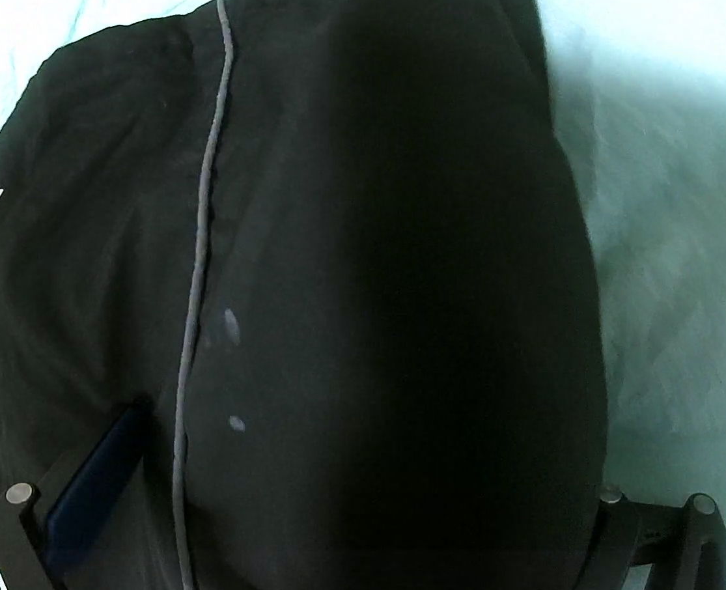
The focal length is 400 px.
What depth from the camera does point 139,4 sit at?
0.259m

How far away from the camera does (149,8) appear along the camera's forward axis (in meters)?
0.250

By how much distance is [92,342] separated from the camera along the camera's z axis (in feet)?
0.397

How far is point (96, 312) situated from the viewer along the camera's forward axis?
0.124 metres

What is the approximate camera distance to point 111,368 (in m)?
0.120
